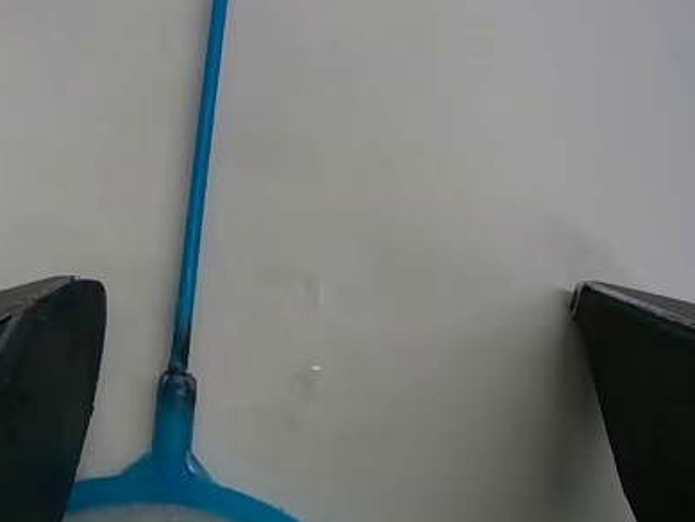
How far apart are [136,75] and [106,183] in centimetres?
1.8

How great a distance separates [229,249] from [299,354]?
0.02m

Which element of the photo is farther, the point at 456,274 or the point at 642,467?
the point at 456,274

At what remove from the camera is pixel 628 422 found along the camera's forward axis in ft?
0.28

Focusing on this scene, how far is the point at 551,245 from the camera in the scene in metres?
0.11

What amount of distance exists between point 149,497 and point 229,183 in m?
0.05

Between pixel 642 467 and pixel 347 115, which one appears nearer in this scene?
pixel 642 467

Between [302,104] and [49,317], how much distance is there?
0.169 ft

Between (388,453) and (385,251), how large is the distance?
2.9cm

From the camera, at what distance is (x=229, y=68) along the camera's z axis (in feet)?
0.36

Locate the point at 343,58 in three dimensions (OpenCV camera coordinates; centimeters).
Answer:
(-0.1, -3.2, 11.2)

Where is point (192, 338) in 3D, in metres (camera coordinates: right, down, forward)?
(-0.022, 0.011, 0.101)

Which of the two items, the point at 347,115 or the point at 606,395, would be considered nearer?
the point at 606,395

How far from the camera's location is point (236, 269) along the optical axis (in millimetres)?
104

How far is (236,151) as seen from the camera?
0.11m

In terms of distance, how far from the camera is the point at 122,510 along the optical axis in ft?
0.30

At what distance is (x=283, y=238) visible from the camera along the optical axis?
0.345 ft

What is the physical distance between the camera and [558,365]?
4.02 inches

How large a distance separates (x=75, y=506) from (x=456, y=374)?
0.182 feet

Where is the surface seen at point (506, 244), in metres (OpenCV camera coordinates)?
(0.024, -0.002, 0.107)

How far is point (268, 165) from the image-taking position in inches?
4.23
